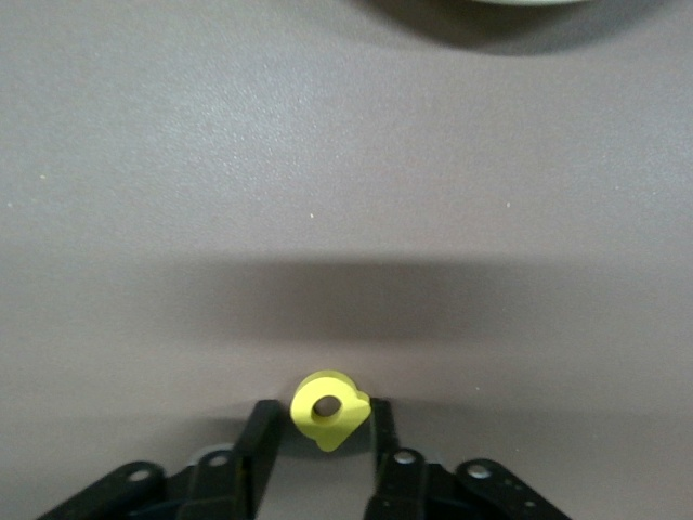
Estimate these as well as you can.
The distance between the lens and the spot at 651,205 is 15 centimetres.
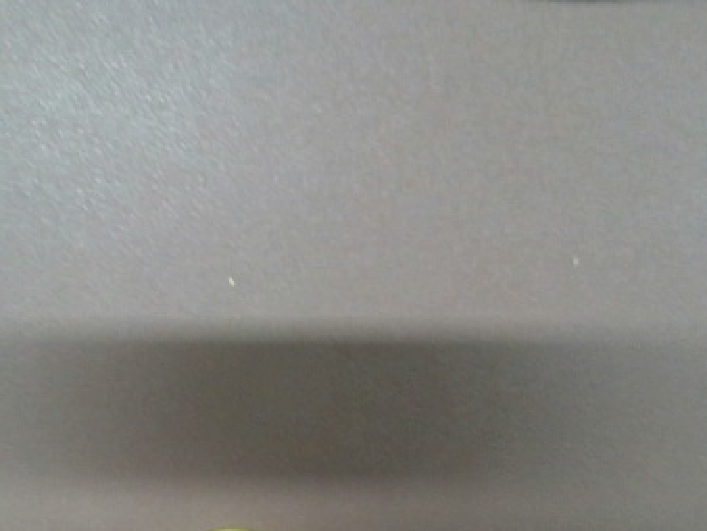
The distance between the lens and the spot at 585,22 is 16 centimetres.
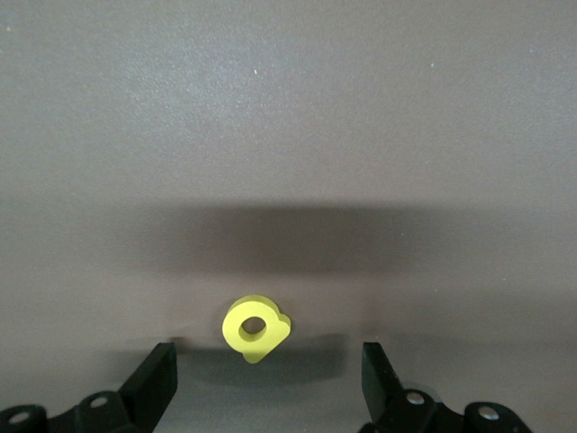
The distance between the lens and the spot at 196,36 is 13 centimetres.
